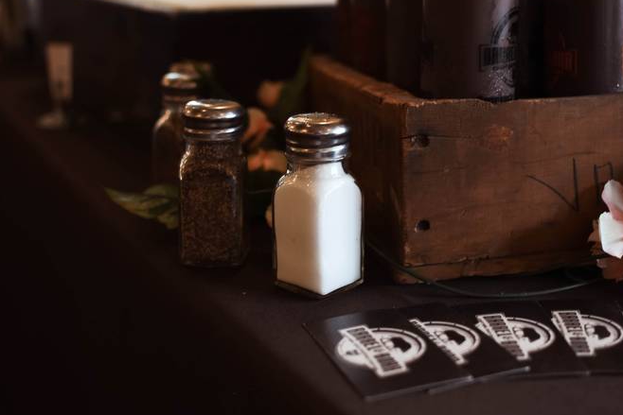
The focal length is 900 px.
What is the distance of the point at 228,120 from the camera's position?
2.72ft

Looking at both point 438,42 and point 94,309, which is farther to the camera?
point 94,309

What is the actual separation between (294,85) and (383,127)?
28 centimetres

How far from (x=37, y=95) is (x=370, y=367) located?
1459 mm

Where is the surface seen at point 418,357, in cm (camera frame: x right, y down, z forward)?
(8, 11, 67)

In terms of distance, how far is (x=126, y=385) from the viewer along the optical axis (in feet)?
3.08

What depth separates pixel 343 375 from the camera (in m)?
0.65

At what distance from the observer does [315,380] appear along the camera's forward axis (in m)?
0.64

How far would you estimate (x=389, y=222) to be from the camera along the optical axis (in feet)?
2.78

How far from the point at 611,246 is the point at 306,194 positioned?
0.88 ft

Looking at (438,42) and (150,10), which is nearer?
(438,42)

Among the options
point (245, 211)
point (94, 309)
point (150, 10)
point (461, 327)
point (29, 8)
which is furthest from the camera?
point (29, 8)

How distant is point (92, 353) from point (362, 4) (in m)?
0.51

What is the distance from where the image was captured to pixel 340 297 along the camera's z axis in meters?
0.80

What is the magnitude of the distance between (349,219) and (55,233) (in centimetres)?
62

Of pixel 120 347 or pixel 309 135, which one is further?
pixel 120 347

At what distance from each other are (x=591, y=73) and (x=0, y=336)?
3.91ft

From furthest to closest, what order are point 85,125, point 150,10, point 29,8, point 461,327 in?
point 29,8, point 85,125, point 150,10, point 461,327

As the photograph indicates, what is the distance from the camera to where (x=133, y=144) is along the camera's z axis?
56.5 inches

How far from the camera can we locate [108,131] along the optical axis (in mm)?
1562

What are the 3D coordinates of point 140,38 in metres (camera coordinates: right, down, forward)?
(-0.26, -0.25, 1.35)

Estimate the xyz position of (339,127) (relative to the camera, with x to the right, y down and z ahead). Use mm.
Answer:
(23, -68, 757)

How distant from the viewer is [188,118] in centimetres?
83
